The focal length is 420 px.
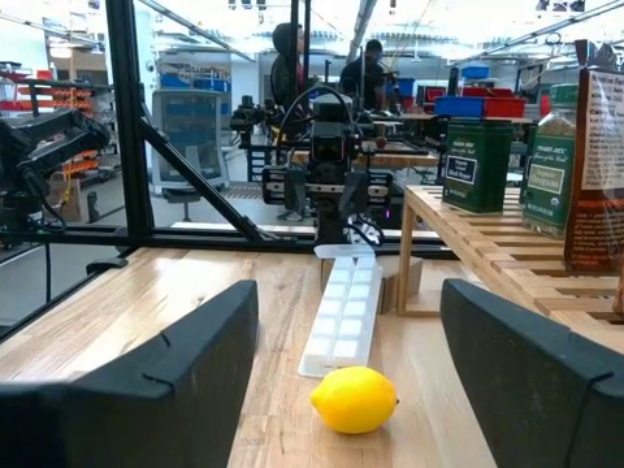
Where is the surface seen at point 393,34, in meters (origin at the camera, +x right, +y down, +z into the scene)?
(0.807, -1.979, 4.149)

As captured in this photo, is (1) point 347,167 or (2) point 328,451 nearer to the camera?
(2) point 328,451

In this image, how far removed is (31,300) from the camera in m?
2.220

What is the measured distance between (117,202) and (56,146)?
339.1 cm

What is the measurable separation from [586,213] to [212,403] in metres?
0.233

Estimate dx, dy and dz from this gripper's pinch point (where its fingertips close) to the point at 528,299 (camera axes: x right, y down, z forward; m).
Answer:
(0.100, 0.015, 0.105)

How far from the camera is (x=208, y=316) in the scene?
83 millimetres

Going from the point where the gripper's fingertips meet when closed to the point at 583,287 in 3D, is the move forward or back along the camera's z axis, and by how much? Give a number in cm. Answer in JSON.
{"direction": "forward", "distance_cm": 11.0}

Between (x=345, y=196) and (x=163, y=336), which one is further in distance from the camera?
(x=345, y=196)

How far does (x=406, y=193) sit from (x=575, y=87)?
0.794ft

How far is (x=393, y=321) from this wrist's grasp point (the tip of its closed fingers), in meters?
0.438

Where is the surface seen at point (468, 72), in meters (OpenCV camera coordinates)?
(1.566, -1.617, 4.178)

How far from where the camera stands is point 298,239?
78.7 centimetres

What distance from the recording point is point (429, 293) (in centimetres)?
60.5

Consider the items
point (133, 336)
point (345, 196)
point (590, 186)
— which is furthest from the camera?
point (345, 196)

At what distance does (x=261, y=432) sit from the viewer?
1.129 feet

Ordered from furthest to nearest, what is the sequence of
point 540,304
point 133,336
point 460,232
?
point 133,336
point 460,232
point 540,304

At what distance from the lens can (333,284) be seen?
0.508 meters

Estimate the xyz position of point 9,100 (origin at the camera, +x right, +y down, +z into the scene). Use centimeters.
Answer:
(-260.2, -114.8, 358.6)

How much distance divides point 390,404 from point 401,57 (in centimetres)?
441.4

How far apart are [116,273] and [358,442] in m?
0.487

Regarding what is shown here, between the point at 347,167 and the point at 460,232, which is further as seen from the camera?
the point at 347,167

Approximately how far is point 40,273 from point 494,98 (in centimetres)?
375.0

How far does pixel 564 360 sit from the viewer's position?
0.065m

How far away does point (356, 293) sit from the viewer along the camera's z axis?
0.483 meters

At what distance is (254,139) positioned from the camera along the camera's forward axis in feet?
7.784

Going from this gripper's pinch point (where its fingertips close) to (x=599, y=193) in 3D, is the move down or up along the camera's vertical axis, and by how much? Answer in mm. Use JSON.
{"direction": "up", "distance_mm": 41}
